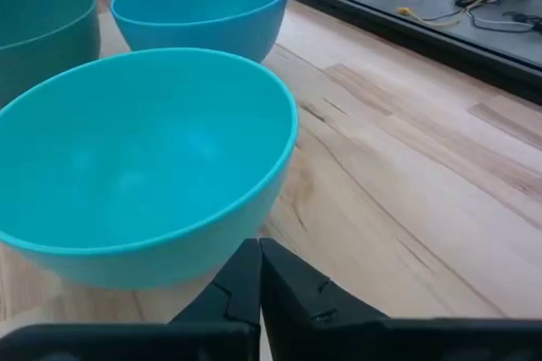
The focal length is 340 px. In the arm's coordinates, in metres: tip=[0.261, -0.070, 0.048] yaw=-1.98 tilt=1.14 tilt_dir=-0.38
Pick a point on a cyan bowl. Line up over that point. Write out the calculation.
Cyan bowl: pixel (128, 158)
Going straight down, the gripper lands at: (255, 336)
Gap right in the picture ~ -0.076 m
Gap up in the picture ~ 0.107 m
Picture right, in the arm's axes = (cos(yaw), sin(yaw)) = (cos(-1.98), sin(-1.98)) = (-0.398, -0.917)
Picture up, in the arm's axes = (-sin(yaw), cos(yaw)) = (0.917, -0.398)
Move = gap right * picture right + gap up * picture up = -0.076 * (-0.398, -0.917) + 0.107 * (0.917, -0.398) = (0.128, 0.027) m
Goal = tip + move = (0.261, -0.070) + (0.128, 0.027) = (0.389, -0.043) m
Distance to move = sqrt(0.128**2 + 0.027**2) = 0.131 m
Lined up before the move (within 0.02 m)? 0.131 >= 0.02, so no
